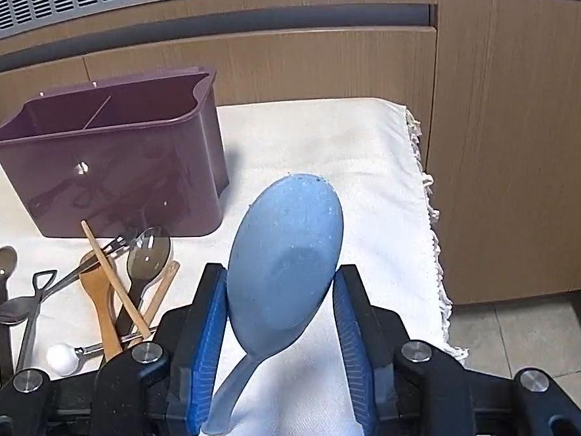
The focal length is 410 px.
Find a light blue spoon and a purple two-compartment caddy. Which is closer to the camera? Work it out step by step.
Light blue spoon: pixel (290, 232), depth ≈ 10.6 cm
Purple two-compartment caddy: pixel (126, 155), depth ≈ 26.4 cm
Depths: 10.6 < 26.4
Closer to the camera: light blue spoon
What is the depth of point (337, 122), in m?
0.42
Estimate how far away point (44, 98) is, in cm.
32.2
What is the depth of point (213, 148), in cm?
30.4
